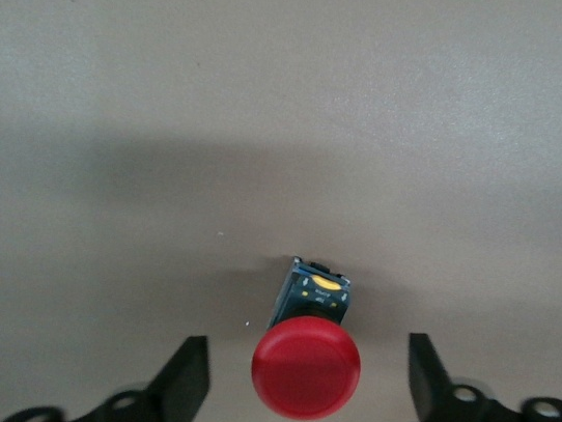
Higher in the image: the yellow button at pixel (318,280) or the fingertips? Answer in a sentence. In the image, the yellow button at pixel (318,280) appears higher than the fingertips.
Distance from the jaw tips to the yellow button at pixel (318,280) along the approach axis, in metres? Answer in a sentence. Looking down the gripper's axis, the fingertips are behind the yellow button at pixel (318,280) by 0.012 m.
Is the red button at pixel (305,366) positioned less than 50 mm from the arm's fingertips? yes
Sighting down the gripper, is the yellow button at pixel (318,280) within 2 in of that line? yes
